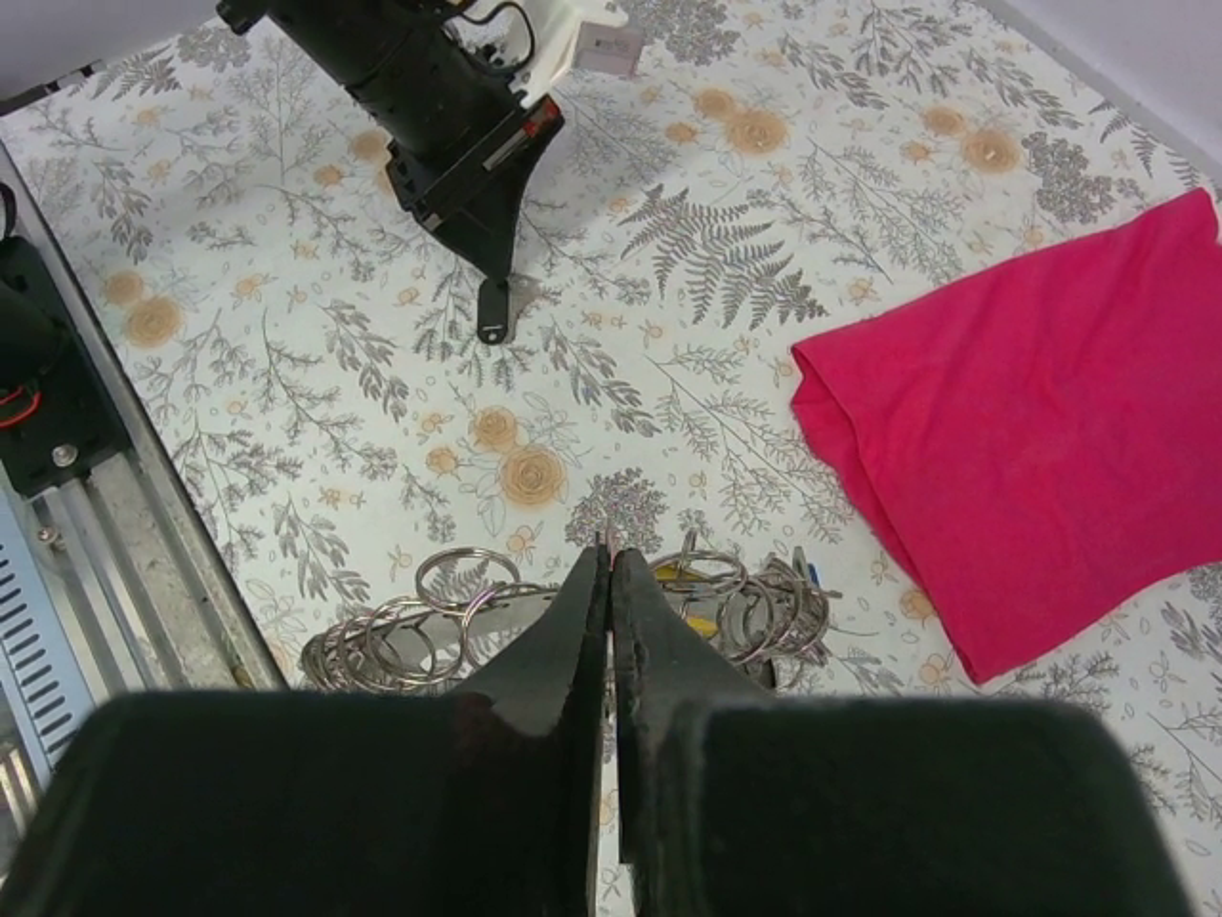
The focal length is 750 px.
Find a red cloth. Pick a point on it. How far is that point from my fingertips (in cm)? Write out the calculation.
Where the fingertips would meet: pixel (614, 560), depth ~ 14.9 cm
Red cloth: pixel (1020, 425), depth ~ 44.4 cm
Forward = object depth - fingertip depth = 44.4 - 14.9 = 29.5 cm
Right of the fingertips ~ 24.2 cm
Down from the fingertips ~ -4.4 cm
Distance = sqrt(forward**2 + right**2 + down**2) = sqrt(29.5**2 + 24.2**2 + (-4.4)**2) = 38.4 cm
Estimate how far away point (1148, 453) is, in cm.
43.7
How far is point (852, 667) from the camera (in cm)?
41.4
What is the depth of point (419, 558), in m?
0.44
